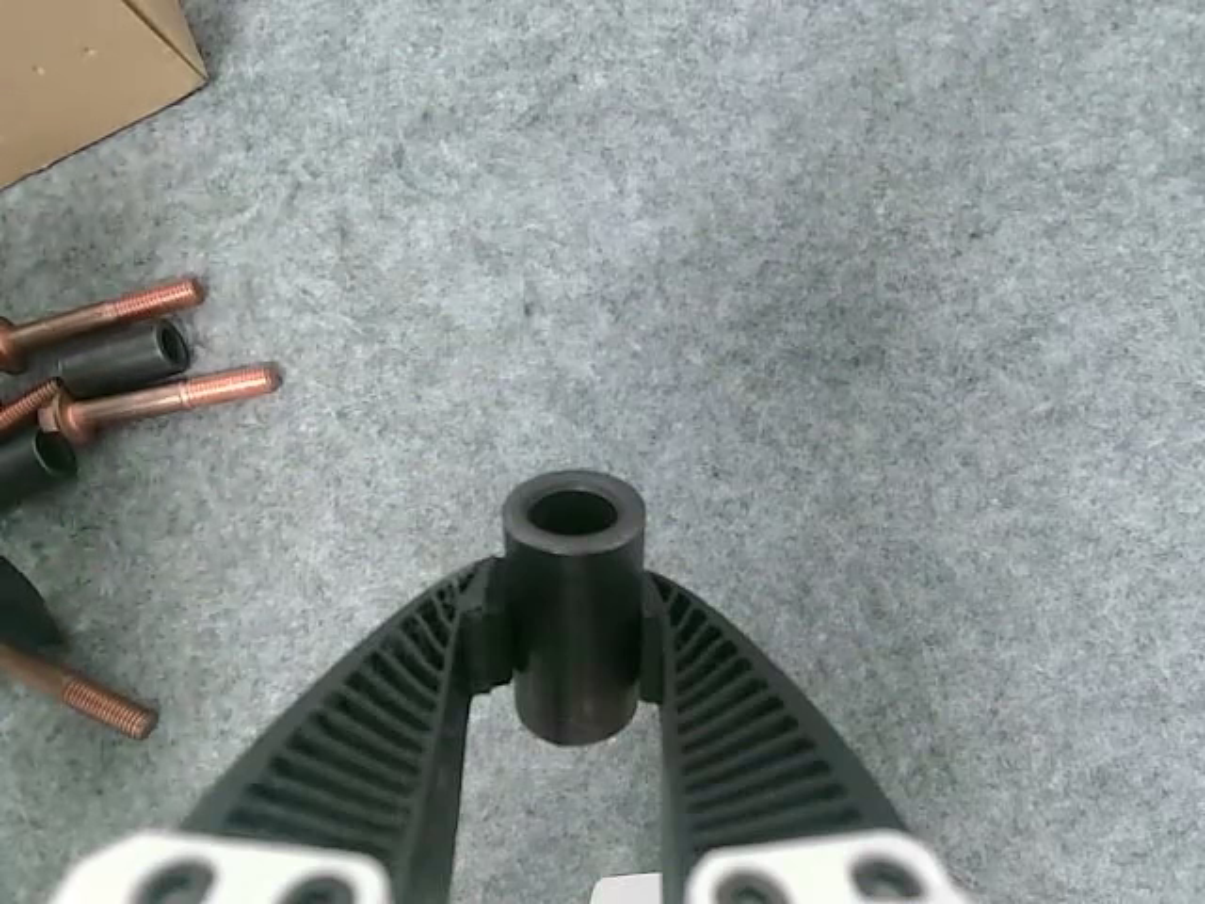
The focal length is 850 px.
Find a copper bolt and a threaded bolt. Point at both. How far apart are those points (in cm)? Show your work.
Copper bolt: pixel (72, 419), depth ≈ 27.5 cm
Threaded bolt: pixel (95, 701), depth ≈ 26.6 cm
Offset in the image plane ≈ 9.0 cm
Depth offset = 27.5 - 26.6 = 0.9 cm
Total distance = √(offset in the image plane² + depth offset²) = √(9.0² + 0.9²) = 9.0 cm
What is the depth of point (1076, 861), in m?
0.244
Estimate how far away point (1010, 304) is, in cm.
26.8
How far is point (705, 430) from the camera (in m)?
0.270
